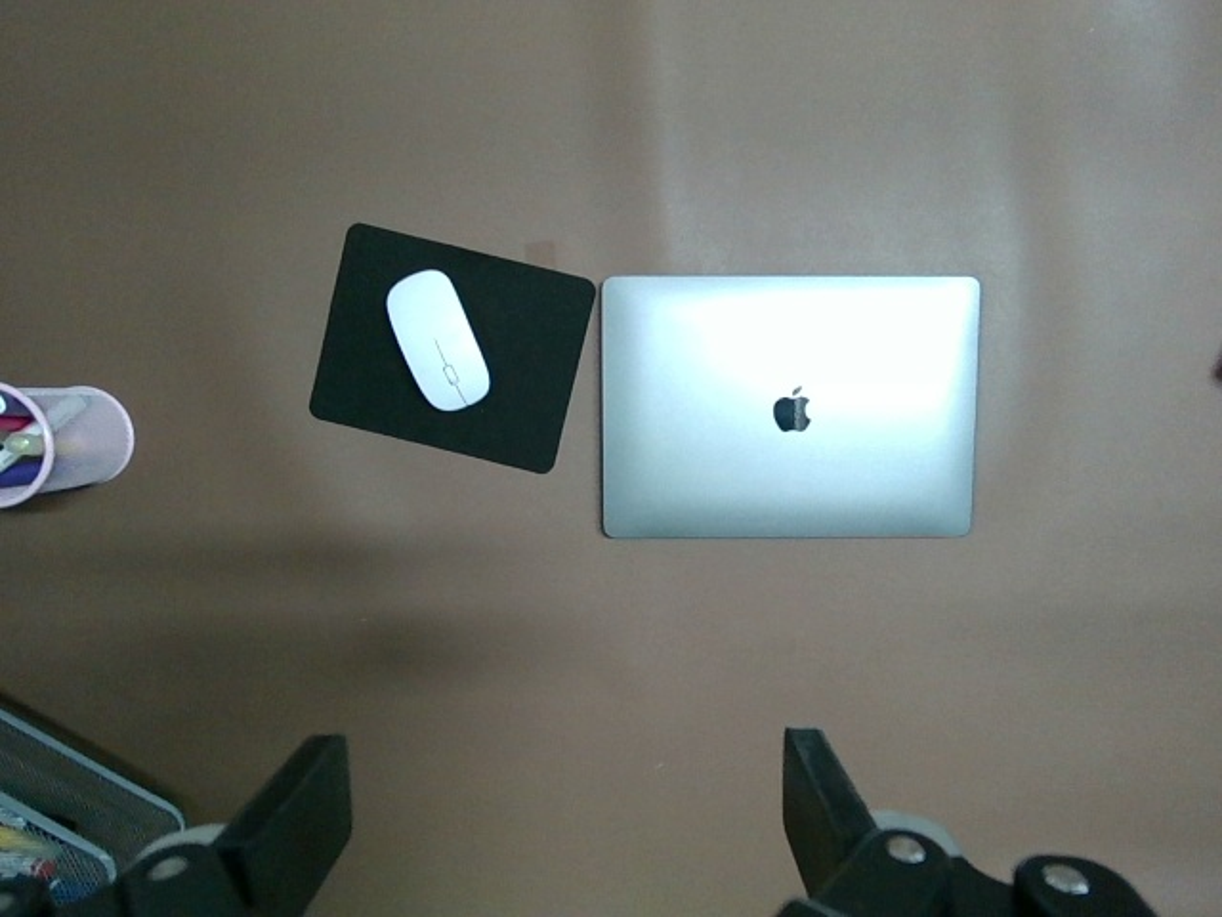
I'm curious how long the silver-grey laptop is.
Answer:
around 0.301 metres
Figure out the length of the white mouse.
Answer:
0.113 metres or so.
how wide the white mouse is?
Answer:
About 0.057 metres, judging by the image.
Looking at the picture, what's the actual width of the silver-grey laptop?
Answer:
About 0.208 metres.
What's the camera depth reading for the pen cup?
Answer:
That's 0.563 metres.
